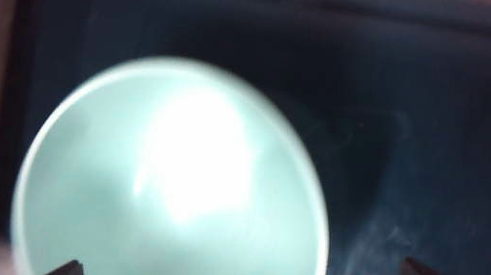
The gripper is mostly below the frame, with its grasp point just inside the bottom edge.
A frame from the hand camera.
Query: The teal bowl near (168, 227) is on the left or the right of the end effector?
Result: left
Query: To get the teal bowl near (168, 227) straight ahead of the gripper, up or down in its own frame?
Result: down
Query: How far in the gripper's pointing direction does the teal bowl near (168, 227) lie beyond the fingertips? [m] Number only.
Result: 0.083
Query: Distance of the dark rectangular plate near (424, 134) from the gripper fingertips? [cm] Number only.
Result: 10.3
